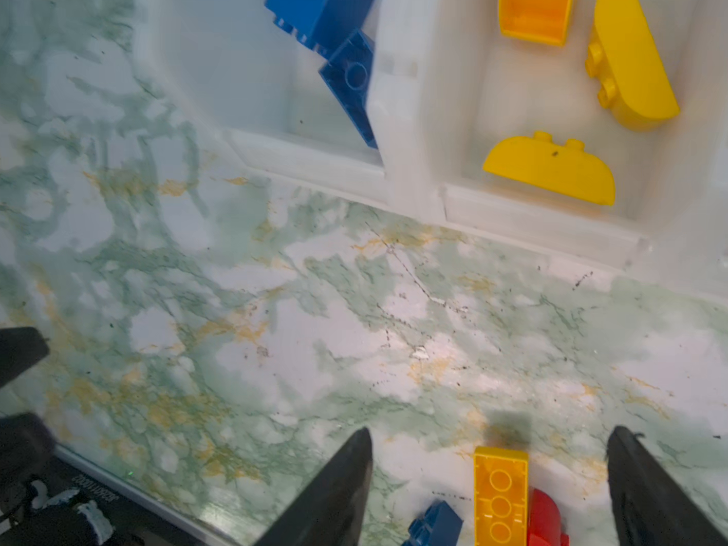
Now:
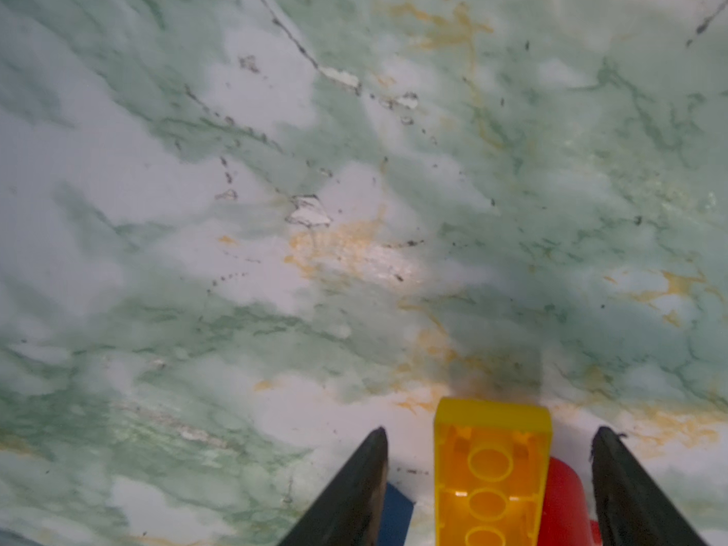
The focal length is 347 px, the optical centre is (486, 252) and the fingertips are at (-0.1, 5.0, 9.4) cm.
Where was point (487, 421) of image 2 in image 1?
[499, 456]
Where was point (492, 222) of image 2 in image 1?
[500, 358]
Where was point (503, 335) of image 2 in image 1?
[508, 415]
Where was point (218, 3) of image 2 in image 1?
[394, 276]
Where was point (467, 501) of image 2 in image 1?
[490, 504]
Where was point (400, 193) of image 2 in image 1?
[460, 346]
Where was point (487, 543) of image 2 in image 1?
[501, 533]
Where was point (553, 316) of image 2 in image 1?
[531, 405]
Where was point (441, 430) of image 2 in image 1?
[477, 461]
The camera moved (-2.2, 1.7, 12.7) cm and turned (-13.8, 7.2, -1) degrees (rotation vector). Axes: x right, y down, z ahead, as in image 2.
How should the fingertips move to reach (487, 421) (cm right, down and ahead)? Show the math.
Match in image 1: (499, 456)
Lens distortion: small, but non-square pixels can throw off triangulation
Depth by eye ≈ 9.3 cm
Right of the camera ≈ 0.0 cm
Down from the camera ≈ 4.3 cm
From the fingertips = (right, down, depth) − fingertips = (0.0, 4.3, 9.3) − (-0.1, 5.0, 9.4) = (0.1, -0.7, -0.1) cm
Is that point where the fingertips would close? yes
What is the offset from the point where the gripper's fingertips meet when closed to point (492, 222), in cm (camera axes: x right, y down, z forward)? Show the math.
Match in image 1: (500, 358)
Lens distortion: small, but non-square pixels can throw off triangulation
Depth by eye ≈ 9.7 cm
Right of the camera = (x − centre x) × depth / focal length = (492 − 486) × 9.7 / 347 = 0.2 cm
Down from the camera = (y − centre y) × depth / focal length = (222 − 252) × 9.7 / 347 = -0.8 cm
From the fingertips = (right, down, depth) − fingertips = (0.2, -0.8, 9.7) − (-0.1, 5.0, 9.4) = (0.3, -5.8, 0.3) cm
Is that point where the fingertips would close? no
